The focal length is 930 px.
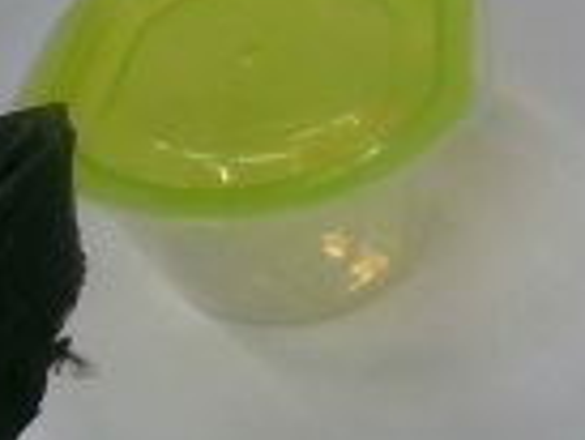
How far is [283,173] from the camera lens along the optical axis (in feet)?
0.620

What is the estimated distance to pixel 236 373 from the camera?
23.2 centimetres

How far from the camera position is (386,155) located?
0.185 m

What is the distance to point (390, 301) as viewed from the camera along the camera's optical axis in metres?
0.237

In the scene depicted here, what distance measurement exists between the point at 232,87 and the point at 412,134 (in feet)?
0.150

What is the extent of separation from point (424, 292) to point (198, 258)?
0.188 feet

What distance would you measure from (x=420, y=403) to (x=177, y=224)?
73mm

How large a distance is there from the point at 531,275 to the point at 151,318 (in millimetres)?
98

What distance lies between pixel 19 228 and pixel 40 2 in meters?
0.293

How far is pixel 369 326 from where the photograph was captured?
0.233 meters

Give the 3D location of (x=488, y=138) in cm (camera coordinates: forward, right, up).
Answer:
(26.7, 5.7, 2.4)

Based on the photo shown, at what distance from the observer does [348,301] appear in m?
0.235

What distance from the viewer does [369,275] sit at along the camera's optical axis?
0.233 metres

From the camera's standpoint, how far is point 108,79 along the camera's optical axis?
218mm

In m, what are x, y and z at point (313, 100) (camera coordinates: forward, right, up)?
(0.202, 0.005, 0.026)

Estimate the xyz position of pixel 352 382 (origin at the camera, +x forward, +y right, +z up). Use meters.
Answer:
(0.224, 0.014, -0.038)

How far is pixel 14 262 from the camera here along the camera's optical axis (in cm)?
8.3

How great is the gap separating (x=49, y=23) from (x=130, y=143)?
0.533 feet
